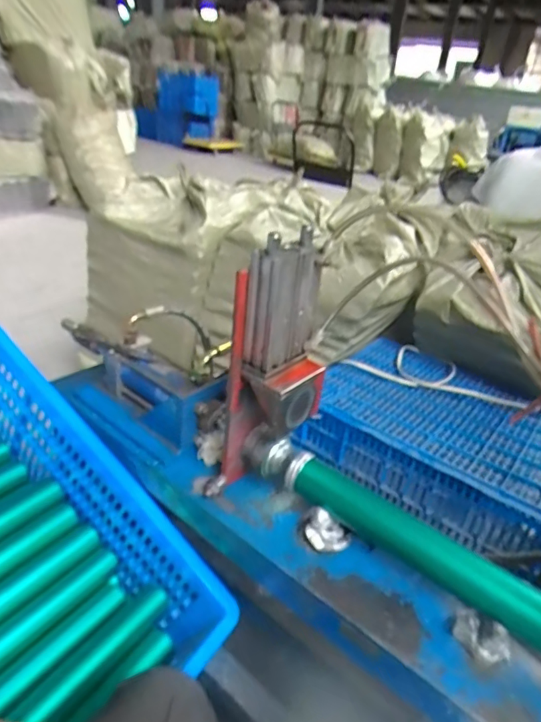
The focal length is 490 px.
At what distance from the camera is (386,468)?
1085 millimetres

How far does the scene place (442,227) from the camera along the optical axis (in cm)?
134.1

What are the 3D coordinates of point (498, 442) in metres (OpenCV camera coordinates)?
(0.495, 0.177, 1.073)

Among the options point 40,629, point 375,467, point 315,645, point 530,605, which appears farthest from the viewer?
point 375,467

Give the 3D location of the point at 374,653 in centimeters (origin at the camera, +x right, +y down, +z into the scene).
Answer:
(11.3, 31.9, 53.7)

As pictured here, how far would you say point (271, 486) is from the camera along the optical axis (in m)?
0.706

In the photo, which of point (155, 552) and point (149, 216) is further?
point (149, 216)

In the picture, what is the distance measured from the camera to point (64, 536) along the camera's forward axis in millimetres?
829

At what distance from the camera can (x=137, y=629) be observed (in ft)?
2.416

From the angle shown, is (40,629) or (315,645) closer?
(40,629)

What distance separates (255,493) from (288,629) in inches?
14.90

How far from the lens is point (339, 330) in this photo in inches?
45.02

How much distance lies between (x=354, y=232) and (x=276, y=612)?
0.876 meters

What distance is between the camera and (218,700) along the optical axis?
0.790 metres

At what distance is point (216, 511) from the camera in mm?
661

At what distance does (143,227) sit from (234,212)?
251 millimetres

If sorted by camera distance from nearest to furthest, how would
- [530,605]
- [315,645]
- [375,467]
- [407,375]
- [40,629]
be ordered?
1. [530,605]
2. [40,629]
3. [315,645]
4. [375,467]
5. [407,375]

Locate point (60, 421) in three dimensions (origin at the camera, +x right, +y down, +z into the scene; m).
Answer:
(-0.340, 0.099, 0.799)

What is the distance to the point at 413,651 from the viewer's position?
52.1 cm

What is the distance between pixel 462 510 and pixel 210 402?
60.3 centimetres

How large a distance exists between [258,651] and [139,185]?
1.227m

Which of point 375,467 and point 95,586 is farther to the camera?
point 375,467

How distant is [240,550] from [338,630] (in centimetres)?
15.5
